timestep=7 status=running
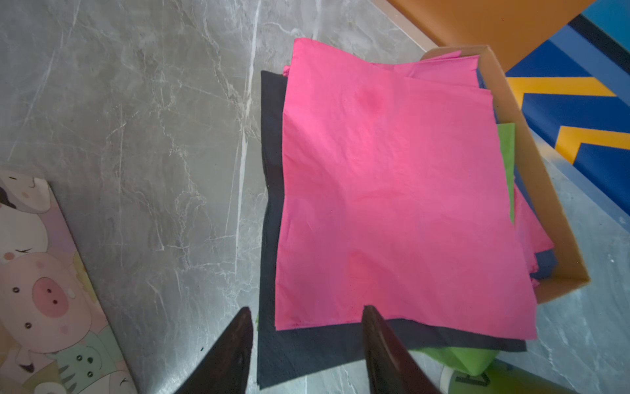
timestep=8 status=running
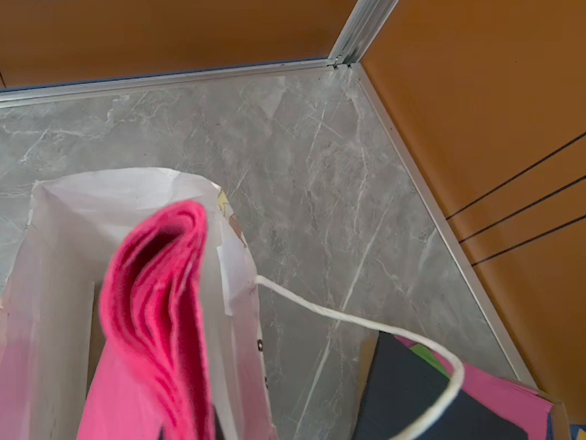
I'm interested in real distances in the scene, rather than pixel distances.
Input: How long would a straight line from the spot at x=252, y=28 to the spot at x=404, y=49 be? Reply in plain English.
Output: The actual distance between the spot at x=252, y=28 and the spot at x=404, y=49 is close to 255 mm.
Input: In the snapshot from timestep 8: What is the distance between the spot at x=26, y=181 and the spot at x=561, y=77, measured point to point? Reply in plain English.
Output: The segment joining the spot at x=26, y=181 and the spot at x=561, y=77 has a length of 658 mm.
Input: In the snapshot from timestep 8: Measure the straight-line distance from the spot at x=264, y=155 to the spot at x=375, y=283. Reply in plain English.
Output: Going straight from the spot at x=264, y=155 to the spot at x=375, y=283 covers 229 mm.
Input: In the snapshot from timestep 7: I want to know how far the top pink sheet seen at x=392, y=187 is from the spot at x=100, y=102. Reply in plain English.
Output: The distance from the top pink sheet seen at x=392, y=187 to the spot at x=100, y=102 is 300 mm.
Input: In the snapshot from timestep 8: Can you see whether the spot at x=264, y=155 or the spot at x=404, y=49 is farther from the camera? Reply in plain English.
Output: Seen from the camera, of the spot at x=264, y=155 and the spot at x=404, y=49 the further one is the spot at x=404, y=49.
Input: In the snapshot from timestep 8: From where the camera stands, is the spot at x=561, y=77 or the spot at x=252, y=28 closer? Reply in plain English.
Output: In the comparison between the spot at x=561, y=77 and the spot at x=252, y=28, the closer to the camera is the spot at x=561, y=77.
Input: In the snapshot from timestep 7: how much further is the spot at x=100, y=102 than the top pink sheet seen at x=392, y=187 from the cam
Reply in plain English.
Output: The depth of the spot at x=100, y=102 exceeds that of the top pink sheet seen at x=392, y=187 by 43 mm.
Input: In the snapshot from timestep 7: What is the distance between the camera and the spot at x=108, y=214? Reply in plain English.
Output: Seen from the camera, the spot at x=108, y=214 lies at a depth of 206 mm.
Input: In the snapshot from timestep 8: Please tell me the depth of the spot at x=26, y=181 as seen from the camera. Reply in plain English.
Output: The z-distance from the camera to the spot at x=26, y=181 is 430 mm.
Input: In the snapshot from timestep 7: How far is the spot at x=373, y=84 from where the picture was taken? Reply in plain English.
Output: The camera is separated from the spot at x=373, y=84 by 200 mm.
